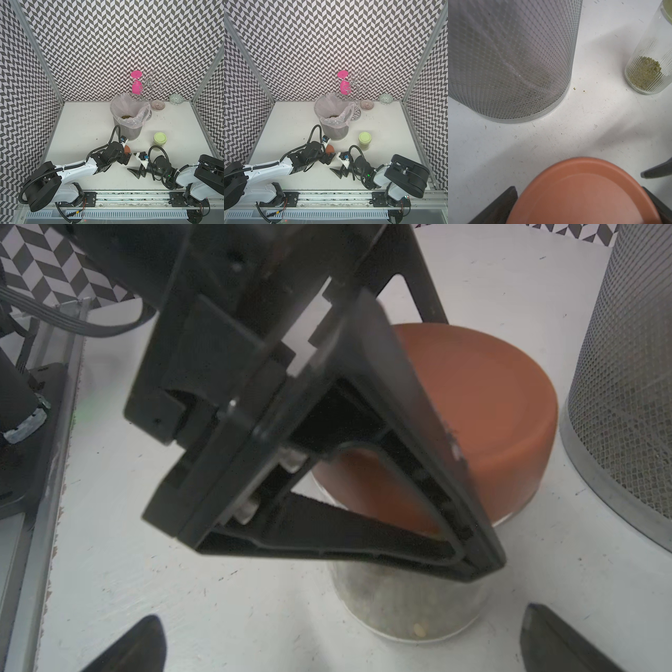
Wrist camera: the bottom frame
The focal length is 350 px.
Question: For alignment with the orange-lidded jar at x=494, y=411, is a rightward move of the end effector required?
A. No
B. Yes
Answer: B

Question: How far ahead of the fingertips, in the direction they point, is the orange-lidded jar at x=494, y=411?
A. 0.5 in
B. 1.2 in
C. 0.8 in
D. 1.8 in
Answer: B

